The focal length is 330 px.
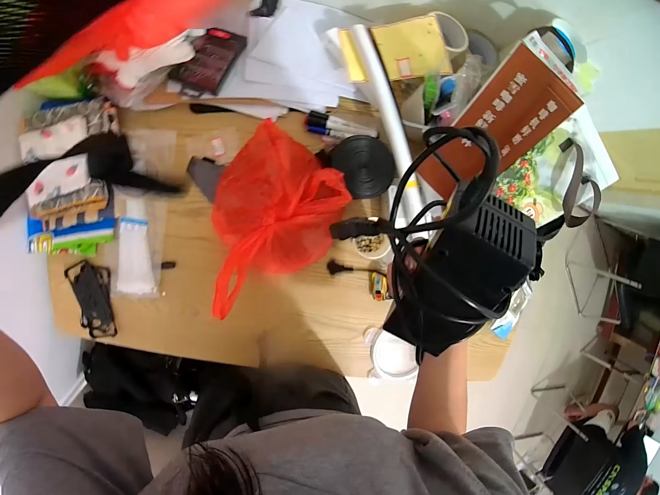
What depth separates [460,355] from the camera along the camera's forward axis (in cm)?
38.1

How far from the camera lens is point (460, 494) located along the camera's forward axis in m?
0.20

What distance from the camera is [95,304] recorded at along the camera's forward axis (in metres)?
0.56

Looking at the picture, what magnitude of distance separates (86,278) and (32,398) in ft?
1.46

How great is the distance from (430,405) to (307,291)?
1.077 feet

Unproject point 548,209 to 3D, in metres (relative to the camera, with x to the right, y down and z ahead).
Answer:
(0.404, -0.081, 0.506)

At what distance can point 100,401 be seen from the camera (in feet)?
2.20

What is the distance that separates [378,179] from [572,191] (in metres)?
0.35

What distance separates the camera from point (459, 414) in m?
0.38

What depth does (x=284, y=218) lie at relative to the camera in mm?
561

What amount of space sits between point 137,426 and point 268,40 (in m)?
0.68

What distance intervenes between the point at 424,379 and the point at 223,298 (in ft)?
1.08

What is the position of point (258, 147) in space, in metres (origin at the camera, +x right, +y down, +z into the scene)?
(-0.119, -0.178, 0.556)

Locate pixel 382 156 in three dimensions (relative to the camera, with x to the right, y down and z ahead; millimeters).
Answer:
(98, -163, 576)

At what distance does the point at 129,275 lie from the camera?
0.57 metres

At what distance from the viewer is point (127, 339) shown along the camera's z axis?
59.0 cm

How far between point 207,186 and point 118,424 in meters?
0.45

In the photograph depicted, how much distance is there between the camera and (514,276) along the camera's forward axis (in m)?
0.21
